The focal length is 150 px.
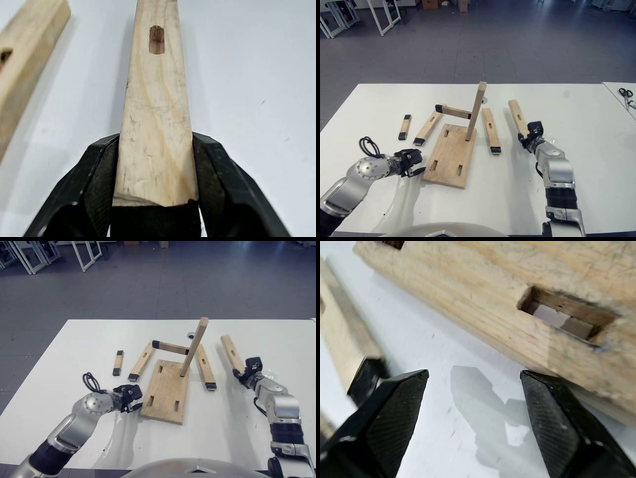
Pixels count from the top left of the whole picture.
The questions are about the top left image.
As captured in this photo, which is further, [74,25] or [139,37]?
[74,25]

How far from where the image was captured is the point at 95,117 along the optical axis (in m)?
0.12

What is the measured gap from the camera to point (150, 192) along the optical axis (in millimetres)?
70

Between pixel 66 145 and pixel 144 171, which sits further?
pixel 66 145

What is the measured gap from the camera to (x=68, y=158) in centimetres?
10.4

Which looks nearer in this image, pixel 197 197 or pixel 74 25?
pixel 197 197

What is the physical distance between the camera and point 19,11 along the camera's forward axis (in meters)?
0.14

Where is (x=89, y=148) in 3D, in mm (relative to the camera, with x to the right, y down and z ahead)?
(-30, 9, 68)

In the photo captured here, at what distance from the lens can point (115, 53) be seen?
0.15m

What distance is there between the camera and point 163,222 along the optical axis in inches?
2.62

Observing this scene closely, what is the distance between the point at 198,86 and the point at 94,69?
0.318 ft

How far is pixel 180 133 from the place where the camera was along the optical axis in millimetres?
83

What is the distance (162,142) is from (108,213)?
41 millimetres

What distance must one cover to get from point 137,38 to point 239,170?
111mm

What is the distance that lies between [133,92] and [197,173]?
0.06 meters

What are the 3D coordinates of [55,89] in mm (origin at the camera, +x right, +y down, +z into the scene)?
(-86, -33, 128)

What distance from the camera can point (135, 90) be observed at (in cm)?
9.4
